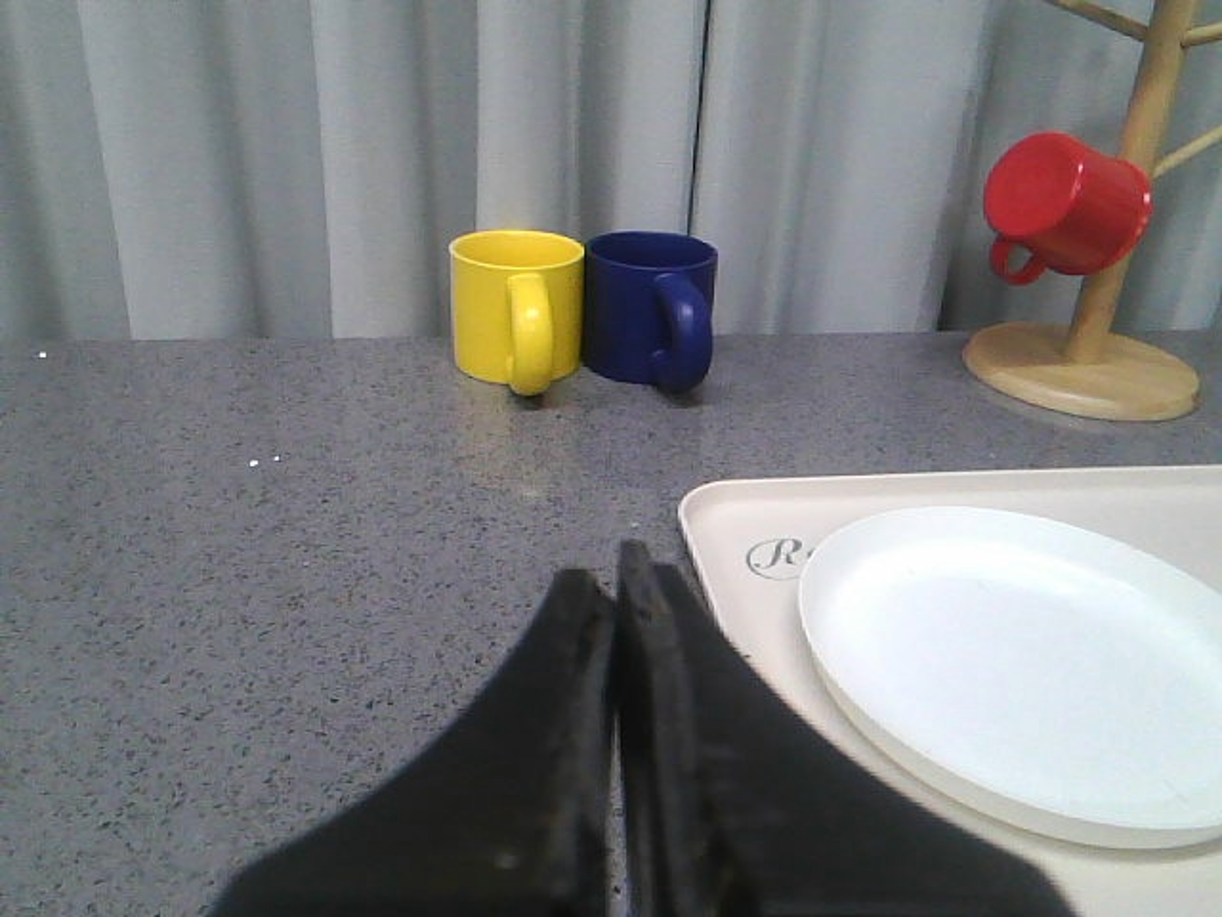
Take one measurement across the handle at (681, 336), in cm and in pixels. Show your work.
Real size ≈ 7.4 cm
Edges: (681, 274), (681, 390)
Size in the image = 390 - 274 = 116 px
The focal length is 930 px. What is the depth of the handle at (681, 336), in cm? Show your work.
Distance from the camera = focal length × real size / size in the image = 930 × 7.4 / 116 = 59.3 cm
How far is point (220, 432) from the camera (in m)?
0.54
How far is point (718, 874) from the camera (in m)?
0.06
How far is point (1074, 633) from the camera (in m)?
0.40
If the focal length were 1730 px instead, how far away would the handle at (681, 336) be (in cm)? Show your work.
Distance from the camera = focal length × real size / size in the image = 1730 × 7.4 / 116 = 110.4 cm
